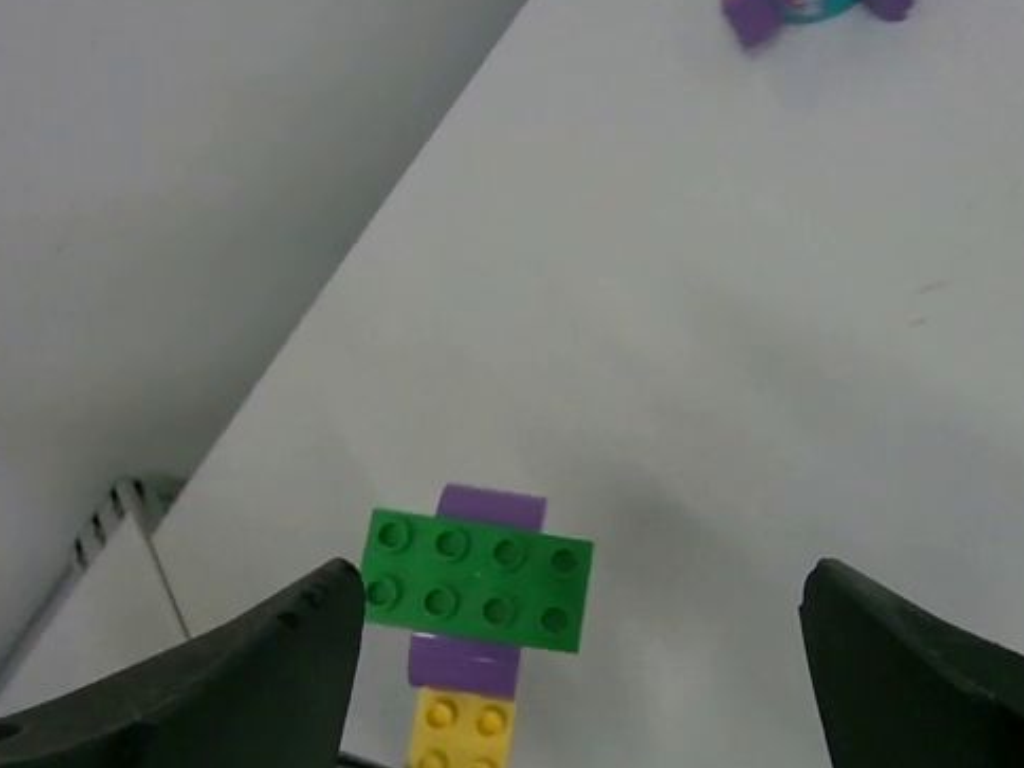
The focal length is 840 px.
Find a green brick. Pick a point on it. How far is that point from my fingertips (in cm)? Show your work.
Where the fingertips would meet: pixel (581, 583), depth ≈ 14.9 cm
Green brick: pixel (443, 574), depth ≈ 22.7 cm
Ahead = object depth - fingertip depth = 22.7 - 14.9 = 7.8 cm
Right of the fingertips ≈ -3.9 cm
Down from the fingertips ≈ 1.0 cm
Straight-line distance = √(ahead² + right² + down²) = √(7.8² + (-3.9)² + 1.0²) = 8.8 cm
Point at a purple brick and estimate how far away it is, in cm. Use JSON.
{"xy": [443, 663], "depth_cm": 23.9}
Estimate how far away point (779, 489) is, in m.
0.377
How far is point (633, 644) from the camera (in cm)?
39.9
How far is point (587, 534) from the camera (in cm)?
42.8
